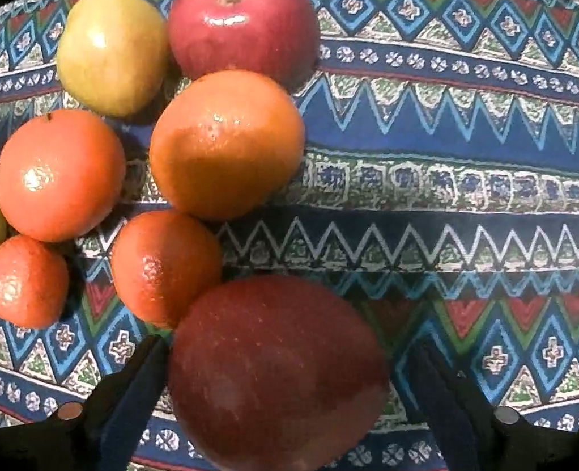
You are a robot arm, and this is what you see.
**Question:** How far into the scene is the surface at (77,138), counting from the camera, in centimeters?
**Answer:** 12.3

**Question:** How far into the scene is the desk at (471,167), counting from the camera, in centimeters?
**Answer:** 16.4

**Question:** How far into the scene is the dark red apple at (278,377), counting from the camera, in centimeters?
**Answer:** 8.3

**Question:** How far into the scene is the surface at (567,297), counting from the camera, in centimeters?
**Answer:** 14.0

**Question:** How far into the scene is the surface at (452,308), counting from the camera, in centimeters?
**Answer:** 14.9

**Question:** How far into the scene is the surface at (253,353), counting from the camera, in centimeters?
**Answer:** 8.6

